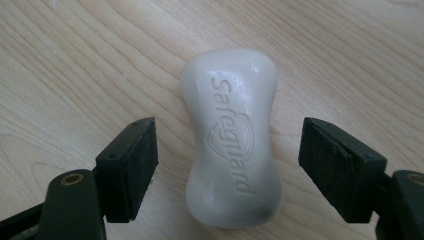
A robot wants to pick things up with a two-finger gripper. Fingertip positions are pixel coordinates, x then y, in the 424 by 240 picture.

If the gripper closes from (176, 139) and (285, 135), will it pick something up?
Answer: Yes

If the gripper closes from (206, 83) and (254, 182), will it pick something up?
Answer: No

